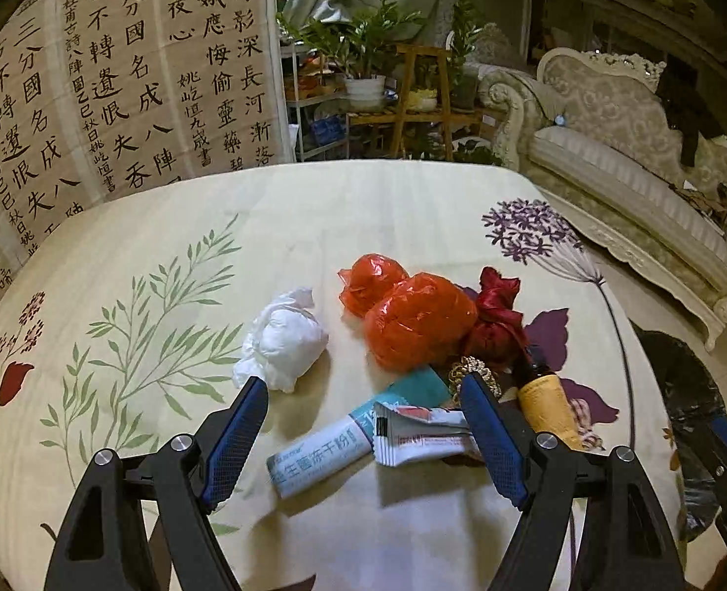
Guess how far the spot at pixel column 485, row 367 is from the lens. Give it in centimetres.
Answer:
13.9 centimetres
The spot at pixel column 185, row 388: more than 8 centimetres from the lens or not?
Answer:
Yes
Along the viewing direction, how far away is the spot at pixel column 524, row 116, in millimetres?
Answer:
1116 millimetres
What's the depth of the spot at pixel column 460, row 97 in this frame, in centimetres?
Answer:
100.0 centimetres
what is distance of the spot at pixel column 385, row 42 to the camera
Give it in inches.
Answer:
33.2 inches
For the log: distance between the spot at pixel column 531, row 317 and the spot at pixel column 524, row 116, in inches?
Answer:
56.9 inches
